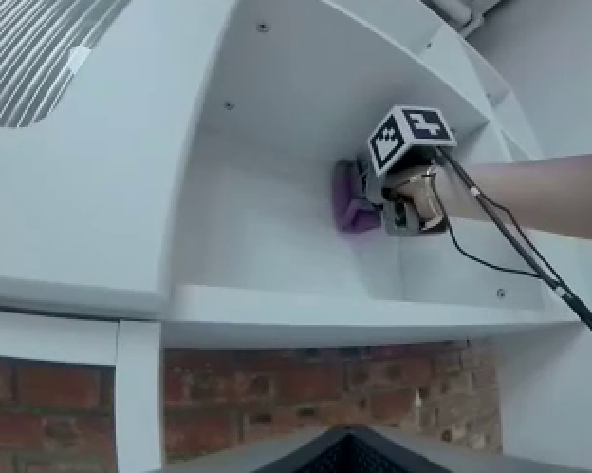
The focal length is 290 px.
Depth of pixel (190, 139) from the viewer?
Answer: 12.1 cm.
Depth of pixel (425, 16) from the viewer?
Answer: 51.0 cm.
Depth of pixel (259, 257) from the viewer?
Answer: 40.3 cm.
